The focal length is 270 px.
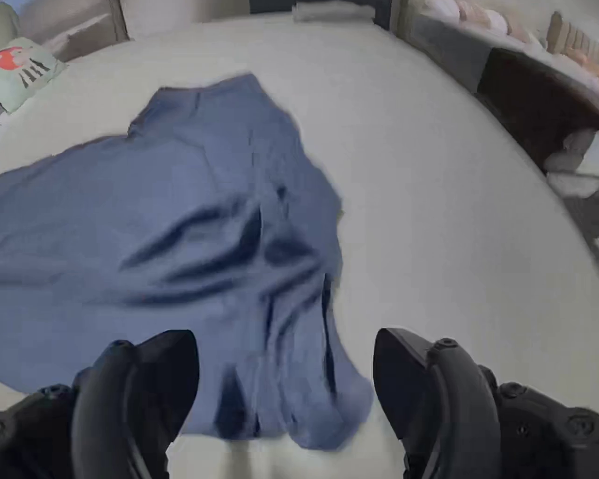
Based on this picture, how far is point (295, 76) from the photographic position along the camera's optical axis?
47.2 cm

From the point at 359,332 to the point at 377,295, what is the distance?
0.034 m

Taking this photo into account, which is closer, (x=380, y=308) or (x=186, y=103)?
(x=380, y=308)

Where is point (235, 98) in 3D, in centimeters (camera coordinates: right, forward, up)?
(-10.7, 39.3, 23.3)

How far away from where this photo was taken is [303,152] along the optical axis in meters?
0.307

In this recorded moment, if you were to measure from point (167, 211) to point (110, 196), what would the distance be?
0.096 meters

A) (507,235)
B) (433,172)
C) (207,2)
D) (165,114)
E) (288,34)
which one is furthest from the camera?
(207,2)

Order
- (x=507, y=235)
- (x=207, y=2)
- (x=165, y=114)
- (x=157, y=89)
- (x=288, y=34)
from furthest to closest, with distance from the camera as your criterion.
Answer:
(x=207, y=2) → (x=288, y=34) → (x=157, y=89) → (x=165, y=114) → (x=507, y=235)

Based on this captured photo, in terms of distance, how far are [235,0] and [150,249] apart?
9.271ft

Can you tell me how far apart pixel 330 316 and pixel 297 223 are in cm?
9.0

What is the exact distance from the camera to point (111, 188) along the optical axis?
10.68 inches

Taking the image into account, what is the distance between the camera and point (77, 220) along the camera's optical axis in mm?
244

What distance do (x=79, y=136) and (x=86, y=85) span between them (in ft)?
1.483

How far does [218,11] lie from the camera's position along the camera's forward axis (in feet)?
6.120

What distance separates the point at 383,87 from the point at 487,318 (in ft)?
1.495

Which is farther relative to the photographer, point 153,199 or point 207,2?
point 207,2

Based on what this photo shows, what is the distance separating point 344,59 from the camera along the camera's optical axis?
22.29 inches

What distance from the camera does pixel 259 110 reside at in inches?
14.49

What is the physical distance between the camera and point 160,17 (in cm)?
174.7

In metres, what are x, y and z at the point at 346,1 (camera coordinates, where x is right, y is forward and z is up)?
(0.496, 1.910, 2.369)

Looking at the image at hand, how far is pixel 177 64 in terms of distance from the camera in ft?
1.868

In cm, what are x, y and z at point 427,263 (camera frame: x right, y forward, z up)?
(11.6, 22.4, -2.4)

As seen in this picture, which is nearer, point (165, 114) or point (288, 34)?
point (165, 114)
